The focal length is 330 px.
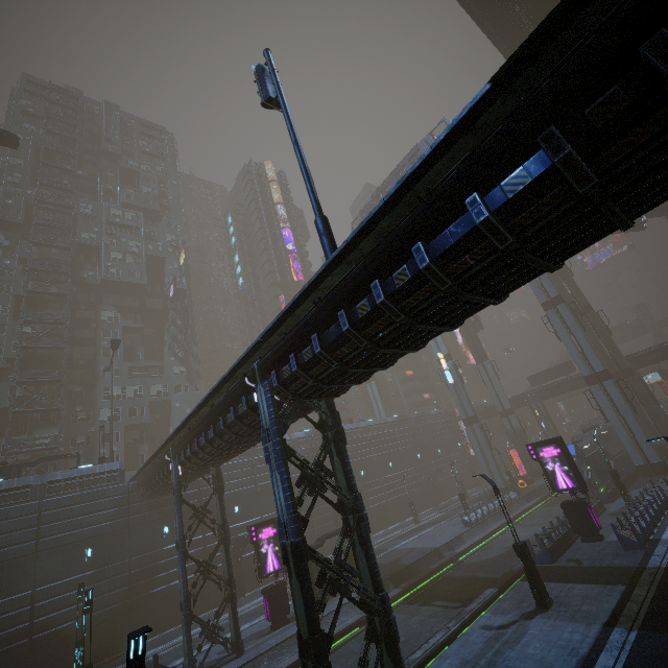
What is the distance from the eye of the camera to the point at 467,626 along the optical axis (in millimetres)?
16594

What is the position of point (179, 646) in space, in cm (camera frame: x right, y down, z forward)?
(-1062, 2141, 2288)

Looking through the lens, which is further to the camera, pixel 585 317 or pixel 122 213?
pixel 122 213

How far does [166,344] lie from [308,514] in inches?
1964

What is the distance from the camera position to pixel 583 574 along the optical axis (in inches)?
652

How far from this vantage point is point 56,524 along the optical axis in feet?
86.6

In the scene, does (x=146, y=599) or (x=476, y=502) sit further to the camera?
(x=476, y=502)

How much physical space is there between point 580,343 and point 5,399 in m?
63.6

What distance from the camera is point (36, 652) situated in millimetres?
23062

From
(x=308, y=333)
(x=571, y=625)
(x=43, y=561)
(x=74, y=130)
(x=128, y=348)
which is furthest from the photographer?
(x=74, y=130)

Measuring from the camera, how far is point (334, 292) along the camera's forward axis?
871cm

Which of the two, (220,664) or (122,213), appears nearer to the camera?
(220,664)

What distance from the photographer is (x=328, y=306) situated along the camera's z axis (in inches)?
353

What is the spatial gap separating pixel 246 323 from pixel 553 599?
70.6 meters

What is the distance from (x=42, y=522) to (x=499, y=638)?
32012mm

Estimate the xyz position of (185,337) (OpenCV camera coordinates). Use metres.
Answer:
(-24.49, 0.60, 55.00)

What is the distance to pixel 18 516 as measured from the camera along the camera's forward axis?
83.5ft

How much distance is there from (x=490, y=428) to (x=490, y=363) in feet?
69.9

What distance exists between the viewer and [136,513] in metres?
29.5

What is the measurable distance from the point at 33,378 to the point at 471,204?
5095 centimetres

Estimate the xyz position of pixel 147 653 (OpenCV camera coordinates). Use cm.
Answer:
(-1296, 2225, 2323)

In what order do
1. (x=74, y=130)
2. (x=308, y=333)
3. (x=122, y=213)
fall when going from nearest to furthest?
(x=308, y=333)
(x=122, y=213)
(x=74, y=130)

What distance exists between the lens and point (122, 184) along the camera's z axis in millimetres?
64000
